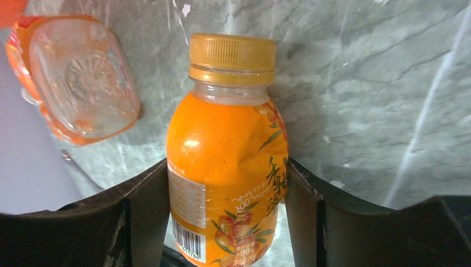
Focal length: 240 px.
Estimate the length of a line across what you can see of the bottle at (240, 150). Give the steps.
Real size ~ 5.8 cm
Endpoints: (166, 150), (287, 150)
Apparent size = 287 - 166 = 121 px
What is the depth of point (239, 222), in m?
0.11
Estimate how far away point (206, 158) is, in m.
0.10
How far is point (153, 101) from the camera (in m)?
0.22
